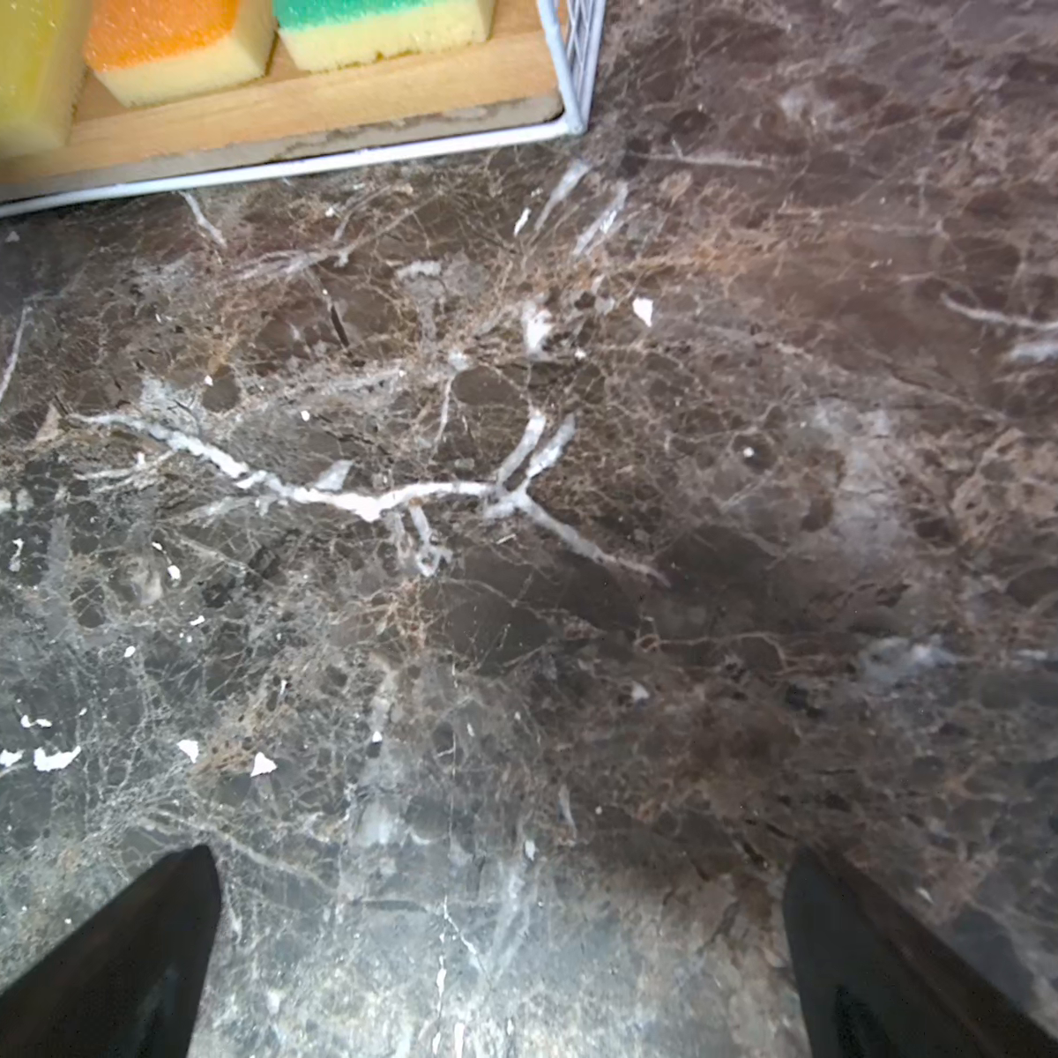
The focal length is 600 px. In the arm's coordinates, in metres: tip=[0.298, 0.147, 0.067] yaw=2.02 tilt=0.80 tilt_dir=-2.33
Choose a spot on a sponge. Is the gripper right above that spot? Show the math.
Sponge: pixel (165, 49)
Spot straight below the gripper: (569, 828)
Error right in the picture ≈ -0.121 m
Error up in the picture ≈ 0.230 m
Picture right, in the arm's axes = (cos(yaw), sin(yaw)) = (cos(2.02), sin(2.02)) = (-0.434, 0.901)
Picture up, in the arm's axes = (-sin(yaw), cos(yaw)) = (-0.901, -0.434)
Move = error right * picture right + error up * picture up = -0.121 * (-0.434, 0.901) + 0.230 * (-0.901, -0.434) = (-0.155, -0.209) m
New position = tip + move = (0.298, 0.147) + (-0.155, -0.209) = (0.143, -0.062) m
Distance to move = sqrt((-0.155)^2 + (-0.209)^2) = 0.260 m
Lined up (within 0.02 m)? 0.260 >= 0.02, so no
